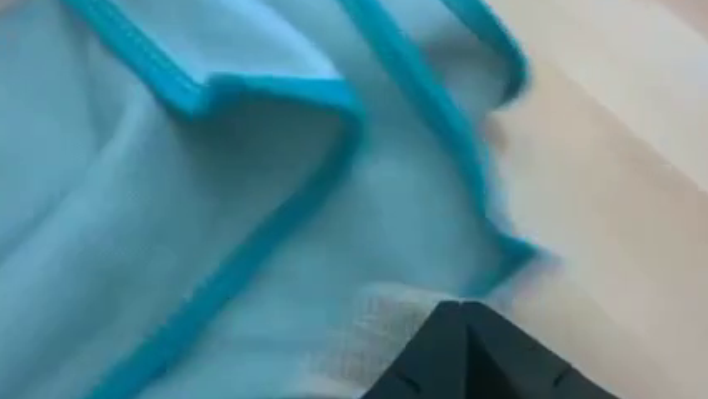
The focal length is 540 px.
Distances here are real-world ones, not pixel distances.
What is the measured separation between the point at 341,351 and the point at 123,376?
0.145 ft

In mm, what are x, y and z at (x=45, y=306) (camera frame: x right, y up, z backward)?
(-62, -22, -115)

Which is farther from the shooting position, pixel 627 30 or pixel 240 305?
pixel 627 30

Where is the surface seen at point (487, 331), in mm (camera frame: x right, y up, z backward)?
(22, -22, -86)

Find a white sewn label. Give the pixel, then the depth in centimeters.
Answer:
(374, 325), 11.5 centimeters

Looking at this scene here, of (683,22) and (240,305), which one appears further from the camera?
(683,22)

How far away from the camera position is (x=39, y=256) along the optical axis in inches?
4.63

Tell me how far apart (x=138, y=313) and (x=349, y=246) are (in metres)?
0.047

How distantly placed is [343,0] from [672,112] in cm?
9.1

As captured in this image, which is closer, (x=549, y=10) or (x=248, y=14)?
(x=248, y=14)

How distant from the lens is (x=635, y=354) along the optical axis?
0.109m

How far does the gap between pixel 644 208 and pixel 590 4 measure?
67 millimetres

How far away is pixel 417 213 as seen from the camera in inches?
4.93

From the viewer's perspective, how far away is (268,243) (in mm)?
123

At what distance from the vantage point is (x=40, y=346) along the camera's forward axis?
113 mm

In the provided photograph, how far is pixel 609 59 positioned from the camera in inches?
5.74

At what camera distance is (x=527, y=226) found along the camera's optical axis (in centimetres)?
12.4

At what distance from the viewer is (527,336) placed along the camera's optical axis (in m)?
0.083
